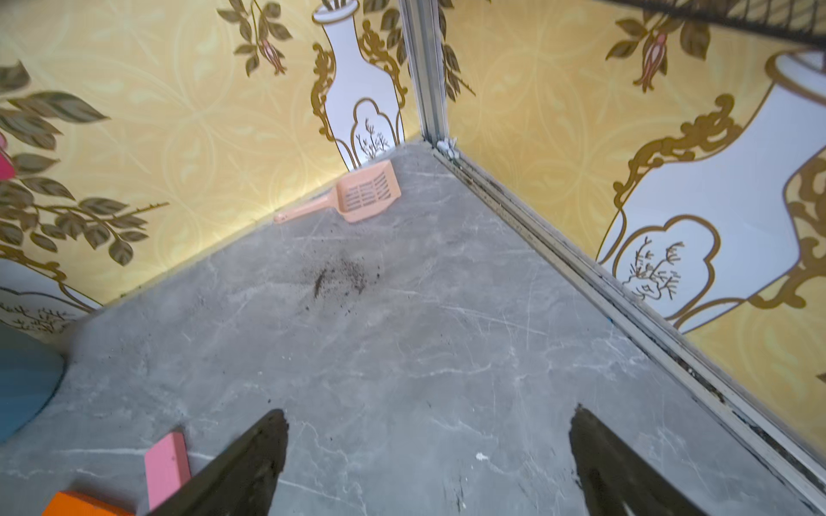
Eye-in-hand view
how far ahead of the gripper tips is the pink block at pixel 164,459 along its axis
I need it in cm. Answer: The forward offset of the pink block at pixel 164,459 from the gripper's fingertips along the tool axis is 11 centimetres.
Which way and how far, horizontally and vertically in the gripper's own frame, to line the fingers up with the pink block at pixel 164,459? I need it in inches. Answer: The sideways and vertical offset from the gripper's axis to the pink block at pixel 164,459 is 10 inches left and 8 inches down.
